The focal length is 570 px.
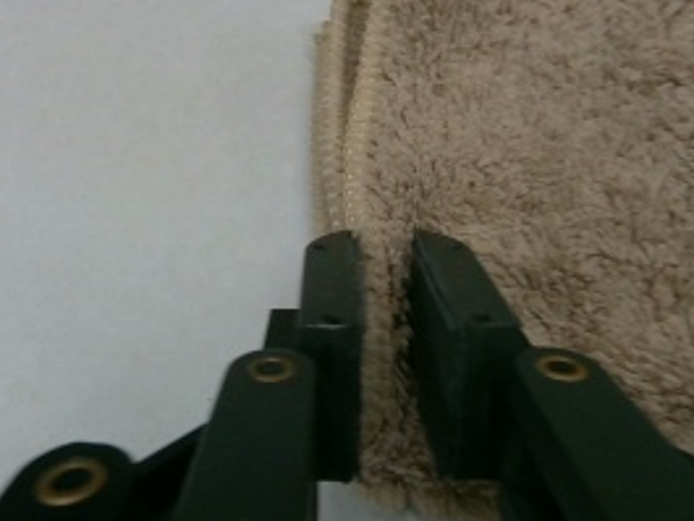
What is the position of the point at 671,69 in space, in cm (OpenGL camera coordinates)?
(6.6, 3.9, -11.5)

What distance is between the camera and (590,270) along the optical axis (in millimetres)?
100

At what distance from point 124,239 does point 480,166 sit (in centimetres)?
8.4

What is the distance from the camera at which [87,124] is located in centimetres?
14.9

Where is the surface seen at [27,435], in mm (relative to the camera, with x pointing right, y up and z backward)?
(-66, -36, -117)

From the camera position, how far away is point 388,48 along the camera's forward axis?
121 millimetres

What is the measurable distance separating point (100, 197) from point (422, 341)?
9.4 centimetres

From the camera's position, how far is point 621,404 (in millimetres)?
62

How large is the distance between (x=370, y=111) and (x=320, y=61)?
0.125 ft

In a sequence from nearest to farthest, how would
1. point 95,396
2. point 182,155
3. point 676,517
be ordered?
point 676,517 → point 95,396 → point 182,155

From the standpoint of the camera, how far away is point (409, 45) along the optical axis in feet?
0.405

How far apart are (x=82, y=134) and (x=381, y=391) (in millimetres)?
109

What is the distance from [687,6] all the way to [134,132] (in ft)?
0.434

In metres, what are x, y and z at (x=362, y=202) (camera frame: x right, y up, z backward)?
(0.003, 0.010, -0.102)

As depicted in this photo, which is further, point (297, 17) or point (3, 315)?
point (297, 17)

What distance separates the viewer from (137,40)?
16.1cm

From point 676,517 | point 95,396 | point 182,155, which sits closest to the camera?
point 676,517

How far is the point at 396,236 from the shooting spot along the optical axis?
3.98 inches

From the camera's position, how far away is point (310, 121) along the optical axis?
0.145 m

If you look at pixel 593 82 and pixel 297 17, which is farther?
pixel 297 17

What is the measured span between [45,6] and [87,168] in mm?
66

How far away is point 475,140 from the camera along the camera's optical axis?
116 mm

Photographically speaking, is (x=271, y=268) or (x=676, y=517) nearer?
(x=676, y=517)
